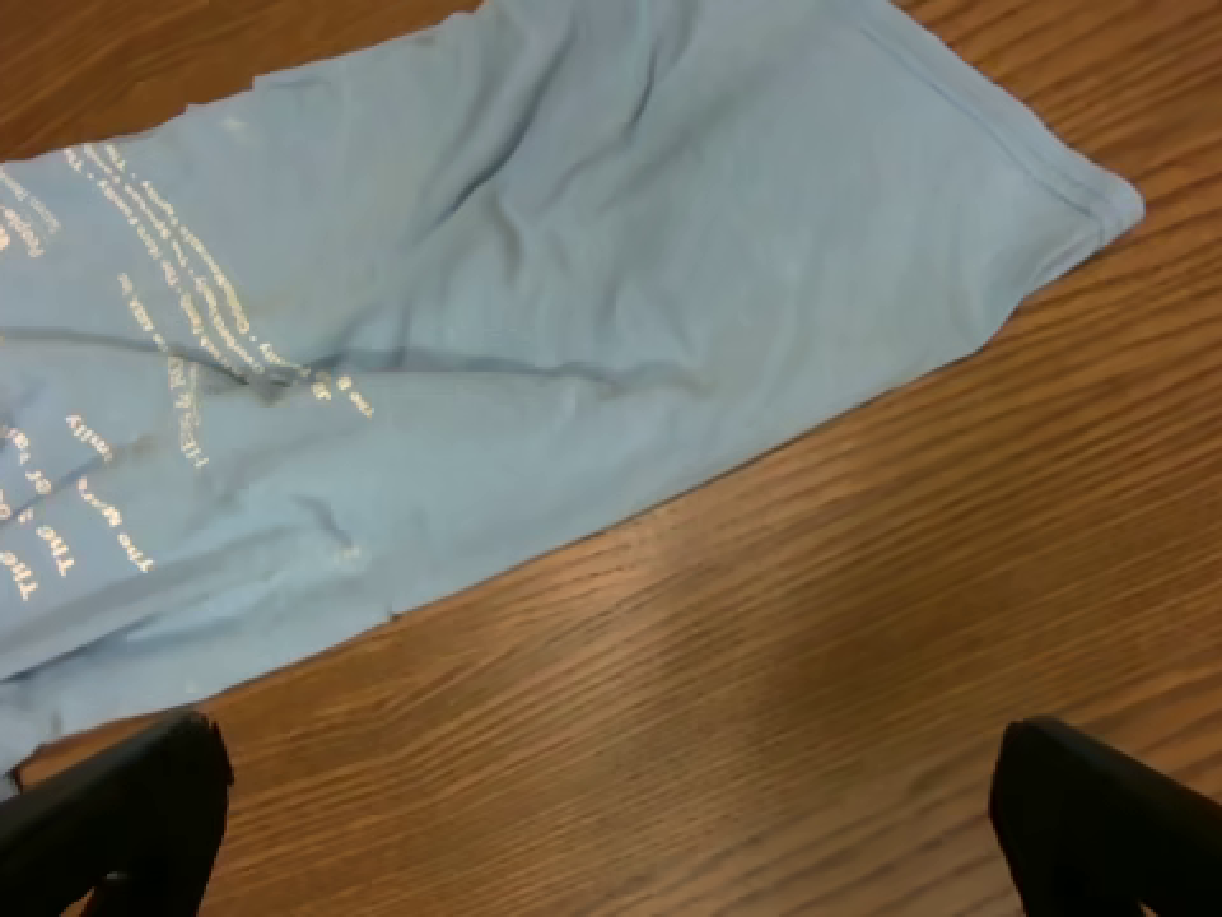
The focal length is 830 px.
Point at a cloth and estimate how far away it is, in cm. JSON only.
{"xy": [250, 365], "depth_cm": 32.6}
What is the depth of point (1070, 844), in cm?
8.1
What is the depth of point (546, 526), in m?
0.30
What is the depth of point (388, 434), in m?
0.32
